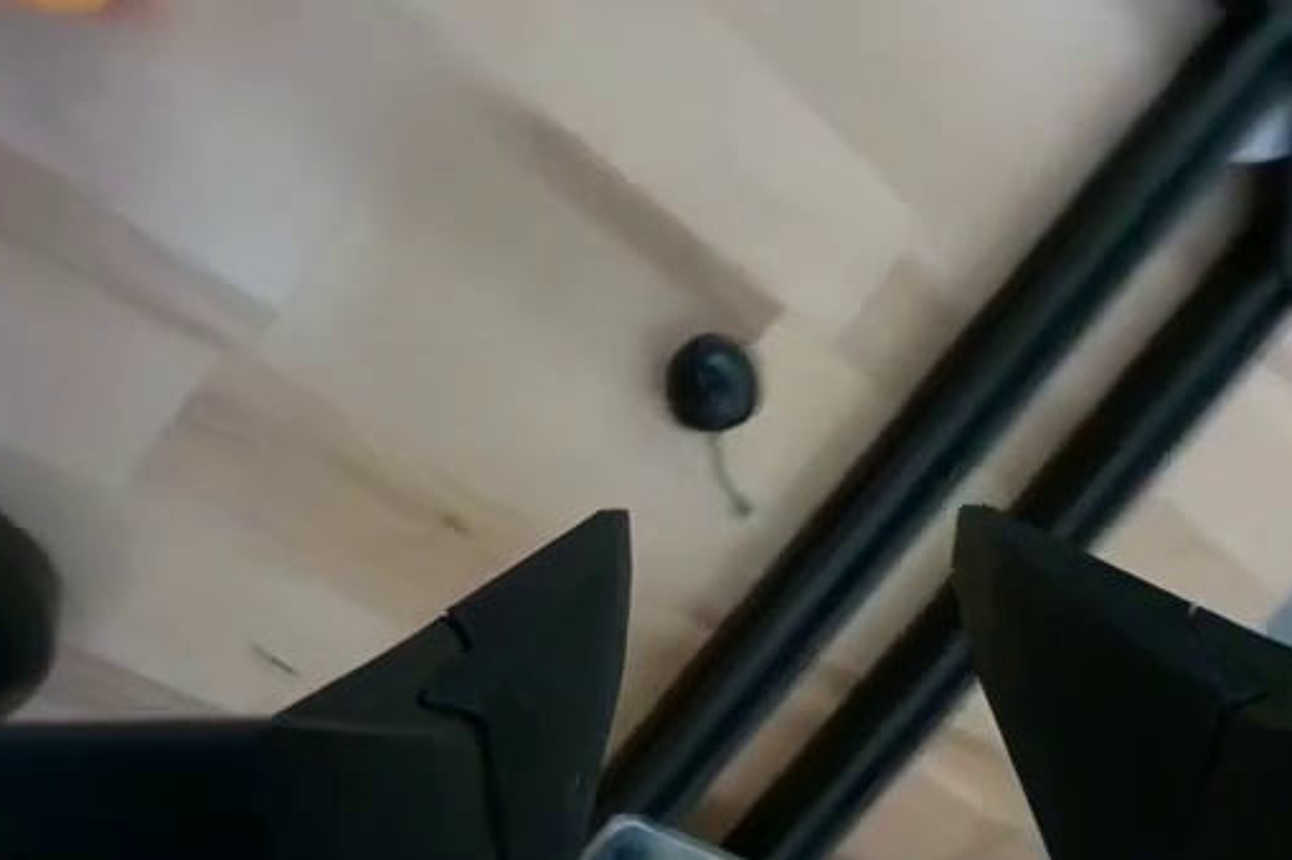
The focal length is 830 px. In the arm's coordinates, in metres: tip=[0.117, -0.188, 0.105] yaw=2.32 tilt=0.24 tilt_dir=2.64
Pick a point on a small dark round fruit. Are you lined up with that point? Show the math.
Small dark round fruit: pixel (714, 381)
Going straight down, the gripper lands at: (680, 371)
Error right in the image ≈ 0.008 m
Error up in the image ≈ -0.002 m
Image right, in the arm's axes = (cos(yaw), sin(yaw)) = (cos(2.32), sin(2.32)) = (-0.681, 0.732)
Image up, in the arm's axes = (-sin(yaw), cos(yaw)) = (-0.732, -0.681)
Move = error right · image right + error up · image up = 0.008 · (-0.681, 0.732) + (-0.002) · (-0.732, -0.681) = (-0.004, 0.007) m
Target = tip + move = (0.117, -0.188) + (-0.004, 0.007) = (0.113, -0.181) m
Distance to move = √((-0.004)² + 0.007²) = 0.008 m
Lined up (within 0.02 m)? 0.008 < 0.02, so yes
